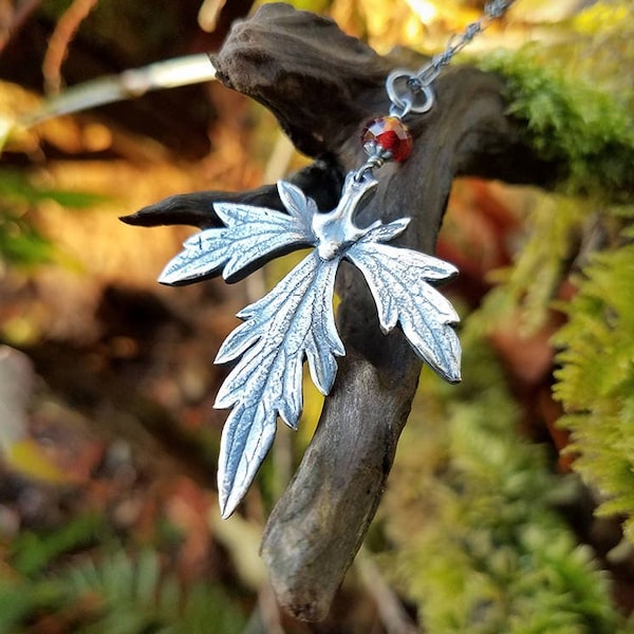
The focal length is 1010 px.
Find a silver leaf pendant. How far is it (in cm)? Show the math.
Location: (308, 312)
Edges: (219, 492), (374, 179)
Size in the image = √((374 - 219)² + (492 - 179)²) = 349 px
Physical size ≈ 4.5 cm
Distance from the camera = focal length · physical size / size in the image = 1010 · 4.5 / 349 = 13.0 cm
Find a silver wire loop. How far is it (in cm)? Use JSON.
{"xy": [408, 93], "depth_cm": 15.1}
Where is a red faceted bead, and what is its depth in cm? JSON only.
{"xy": [389, 136], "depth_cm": 14.1}
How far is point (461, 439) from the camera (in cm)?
19.2
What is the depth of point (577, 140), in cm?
16.2
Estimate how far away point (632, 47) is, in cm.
17.7
